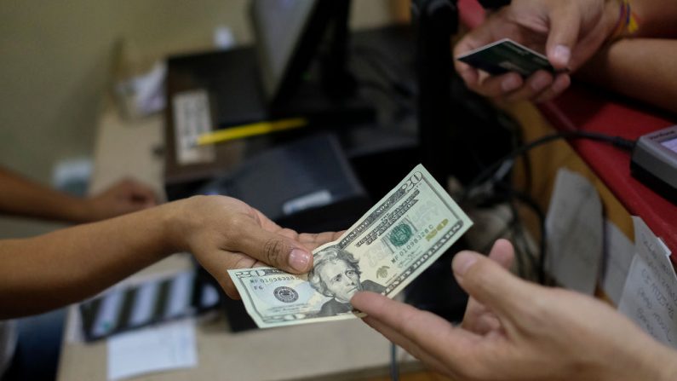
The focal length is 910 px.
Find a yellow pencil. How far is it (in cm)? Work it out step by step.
Location: (249, 130)
Edges: (197, 141), (306, 120)
Size in the image = sqrt((306 - 197)^2 + (141 - 120)^2) = 111 px
Physical size ≈ 15.2 cm
Distance = focal length * physical size / size in the image = 910 * 15.2 / 111 = 124.6 cm
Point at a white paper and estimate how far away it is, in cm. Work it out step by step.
Location: (574, 233)
Edges: (571, 171), (576, 290)
Size in the image = sqrt((576 - 571)^2 + (290 - 171)^2) = 119 px
Physical size ≈ 12.7 cm
Distance = focal length * physical size / size in the image = 910 * 12.7 / 119 = 97.1 cm
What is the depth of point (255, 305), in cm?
75.2
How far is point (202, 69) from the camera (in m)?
1.390
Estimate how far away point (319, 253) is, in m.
0.793
